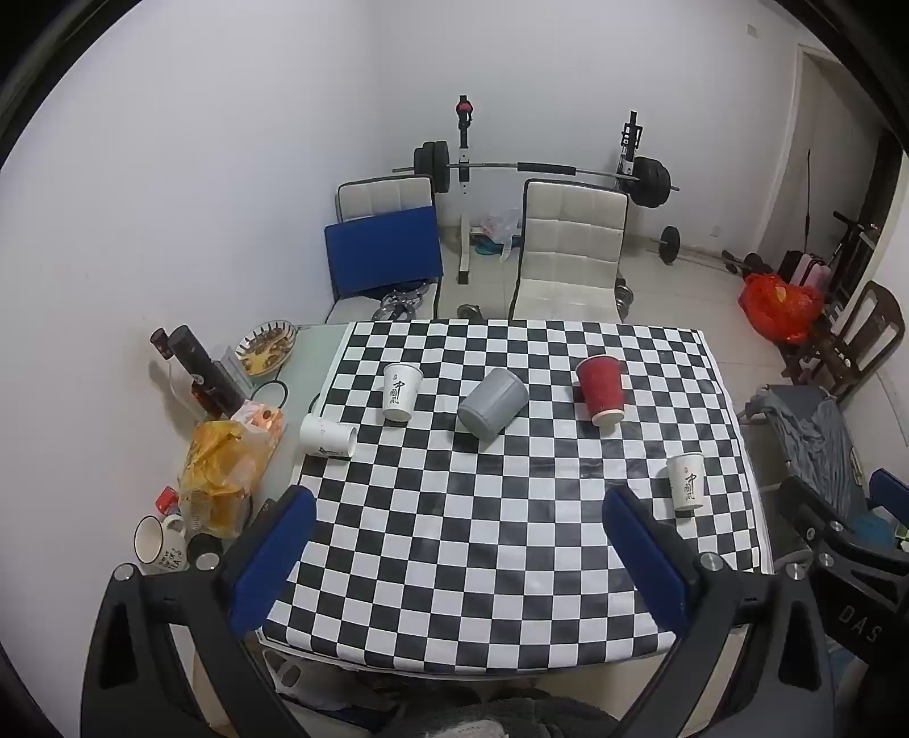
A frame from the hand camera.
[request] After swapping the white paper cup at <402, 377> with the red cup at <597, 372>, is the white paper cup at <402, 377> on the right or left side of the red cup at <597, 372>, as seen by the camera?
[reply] Right
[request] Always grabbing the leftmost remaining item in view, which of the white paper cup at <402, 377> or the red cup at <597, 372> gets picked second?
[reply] The red cup
